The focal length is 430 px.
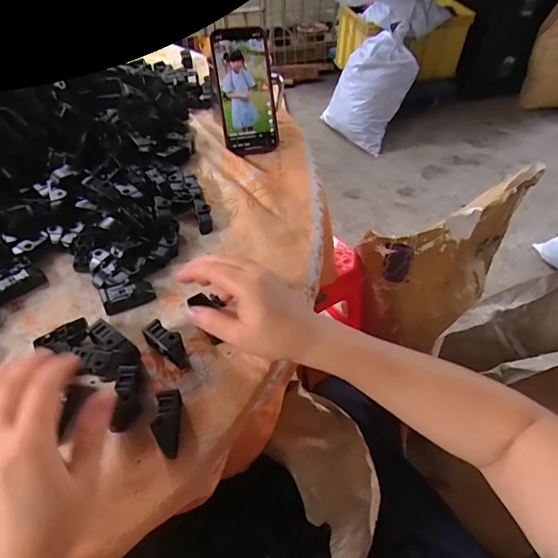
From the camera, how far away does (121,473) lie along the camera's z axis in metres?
0.315

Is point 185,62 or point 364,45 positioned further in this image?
point 364,45

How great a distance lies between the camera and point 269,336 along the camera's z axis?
1.126 ft

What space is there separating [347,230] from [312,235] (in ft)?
3.327

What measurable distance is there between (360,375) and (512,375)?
272 millimetres

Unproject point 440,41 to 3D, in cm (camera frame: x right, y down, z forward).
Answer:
(53.8, -79.2, 142.5)

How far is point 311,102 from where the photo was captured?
6.065ft

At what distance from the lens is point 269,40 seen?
1.801 metres

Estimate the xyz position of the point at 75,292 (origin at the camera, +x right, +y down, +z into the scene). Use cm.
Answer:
(-20.4, 1.4, 42.6)

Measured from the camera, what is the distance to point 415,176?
1476 millimetres

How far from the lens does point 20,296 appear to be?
0.417 meters

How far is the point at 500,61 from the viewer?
133.8 cm

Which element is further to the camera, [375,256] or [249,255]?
[375,256]

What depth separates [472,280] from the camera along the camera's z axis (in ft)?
2.952

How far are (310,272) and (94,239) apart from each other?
0.229 metres

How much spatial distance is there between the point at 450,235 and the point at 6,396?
679 millimetres

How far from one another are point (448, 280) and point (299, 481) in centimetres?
49.4

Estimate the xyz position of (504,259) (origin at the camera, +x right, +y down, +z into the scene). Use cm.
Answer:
(71.0, -6.1, 134.4)

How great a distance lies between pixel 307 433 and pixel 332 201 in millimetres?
1042

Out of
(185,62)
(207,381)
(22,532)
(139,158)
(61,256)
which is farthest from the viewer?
(185,62)

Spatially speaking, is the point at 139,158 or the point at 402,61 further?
the point at 402,61

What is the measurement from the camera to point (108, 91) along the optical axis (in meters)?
0.586

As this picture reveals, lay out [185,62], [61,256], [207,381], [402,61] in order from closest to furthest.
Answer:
[207,381] → [61,256] → [185,62] → [402,61]
